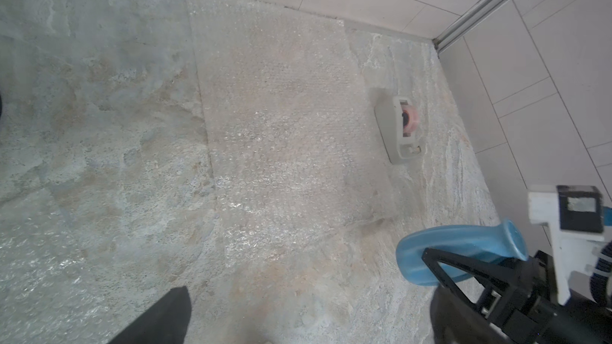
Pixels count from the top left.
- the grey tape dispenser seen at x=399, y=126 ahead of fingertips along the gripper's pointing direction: 36.2 cm.
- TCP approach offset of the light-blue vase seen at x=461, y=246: 13.7 cm.
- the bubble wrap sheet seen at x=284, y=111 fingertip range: 32.6 cm.
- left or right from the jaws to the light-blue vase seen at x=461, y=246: Right.
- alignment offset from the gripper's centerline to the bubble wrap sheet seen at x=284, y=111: Left 4.7 cm, down 4.7 cm.
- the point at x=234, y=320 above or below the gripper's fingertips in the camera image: Below.
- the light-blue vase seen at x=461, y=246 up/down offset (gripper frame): Down 12.8 cm.
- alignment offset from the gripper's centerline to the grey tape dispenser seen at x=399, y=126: Right 15.5 cm, down 8.9 cm.
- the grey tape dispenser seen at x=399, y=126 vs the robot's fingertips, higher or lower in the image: Higher.
